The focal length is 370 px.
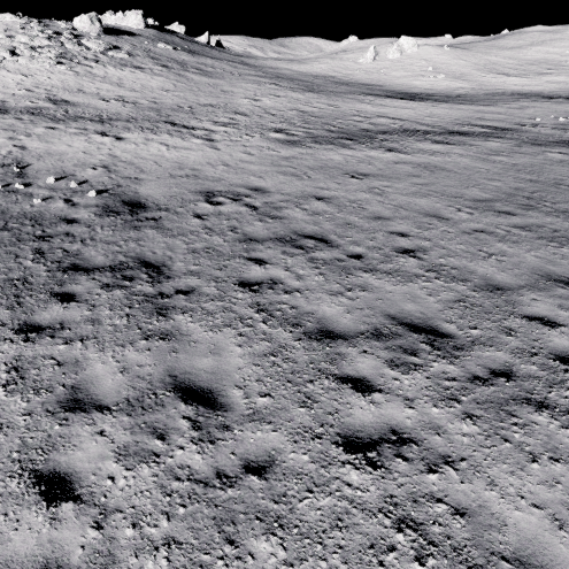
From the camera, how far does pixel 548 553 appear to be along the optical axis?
374 cm

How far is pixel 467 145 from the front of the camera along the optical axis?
19.7 meters

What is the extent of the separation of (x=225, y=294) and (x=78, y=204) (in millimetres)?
7136

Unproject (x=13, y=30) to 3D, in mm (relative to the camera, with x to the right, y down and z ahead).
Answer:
(-27615, -25719, 37161)

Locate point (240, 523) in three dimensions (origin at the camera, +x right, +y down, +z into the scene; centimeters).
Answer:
(-47, 255, 381)

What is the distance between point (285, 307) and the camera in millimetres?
7155

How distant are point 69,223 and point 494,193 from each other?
45.3 feet

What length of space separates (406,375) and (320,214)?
21.6 ft

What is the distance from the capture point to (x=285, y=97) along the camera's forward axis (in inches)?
1272

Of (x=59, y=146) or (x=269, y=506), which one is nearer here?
(x=269, y=506)

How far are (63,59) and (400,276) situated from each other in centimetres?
4079

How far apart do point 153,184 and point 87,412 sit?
1012cm

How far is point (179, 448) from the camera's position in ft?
14.8

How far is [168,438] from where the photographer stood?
4616 mm

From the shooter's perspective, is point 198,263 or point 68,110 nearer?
point 198,263

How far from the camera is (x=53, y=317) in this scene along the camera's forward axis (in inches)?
259

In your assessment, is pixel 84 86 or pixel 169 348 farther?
pixel 84 86

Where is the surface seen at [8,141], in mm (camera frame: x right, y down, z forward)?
(-13261, -6806, 17342)

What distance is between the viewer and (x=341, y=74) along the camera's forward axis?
5917cm

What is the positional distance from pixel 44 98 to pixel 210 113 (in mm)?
11828

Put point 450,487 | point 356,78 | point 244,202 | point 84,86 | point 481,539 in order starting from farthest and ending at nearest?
1. point 356,78
2. point 84,86
3. point 244,202
4. point 450,487
5. point 481,539

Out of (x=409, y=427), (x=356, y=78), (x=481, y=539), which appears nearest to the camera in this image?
(x=481, y=539)

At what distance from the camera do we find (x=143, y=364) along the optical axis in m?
5.69
